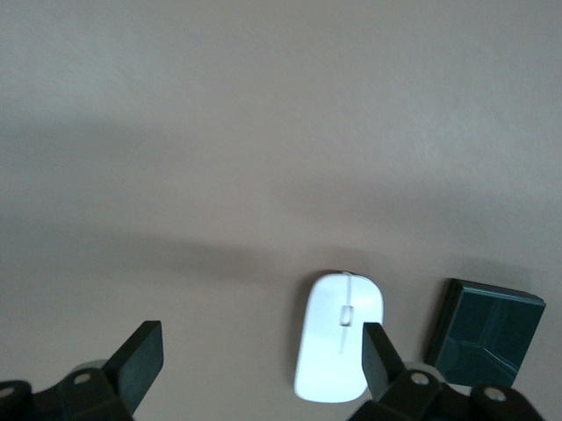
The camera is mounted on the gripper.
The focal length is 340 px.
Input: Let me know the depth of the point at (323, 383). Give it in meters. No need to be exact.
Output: about 0.27 meters
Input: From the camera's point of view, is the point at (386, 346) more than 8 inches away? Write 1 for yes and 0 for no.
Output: 0
